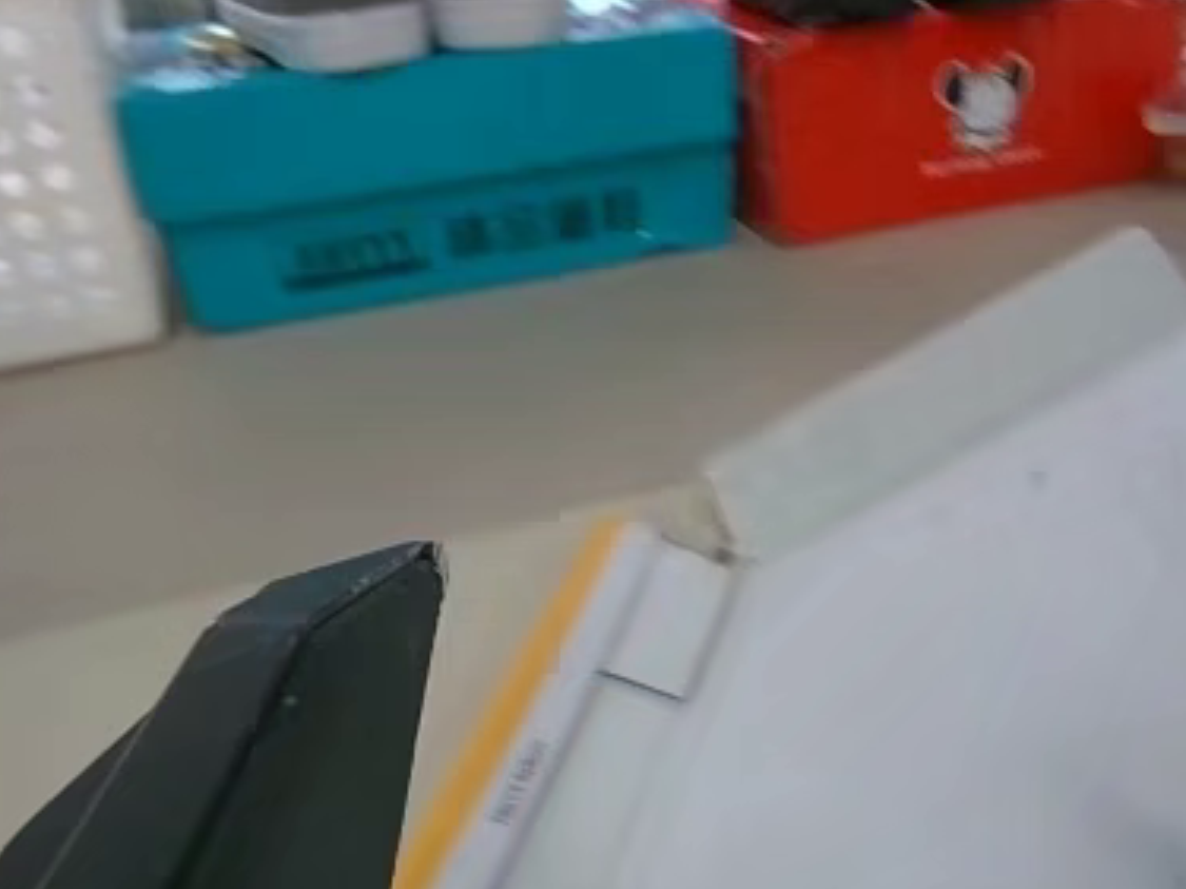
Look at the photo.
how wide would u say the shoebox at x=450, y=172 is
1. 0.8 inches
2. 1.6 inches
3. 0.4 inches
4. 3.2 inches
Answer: 4
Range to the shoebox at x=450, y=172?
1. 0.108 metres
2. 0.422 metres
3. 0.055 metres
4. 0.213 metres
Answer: 2
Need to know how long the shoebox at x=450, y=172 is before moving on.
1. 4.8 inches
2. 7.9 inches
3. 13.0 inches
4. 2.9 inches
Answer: 2
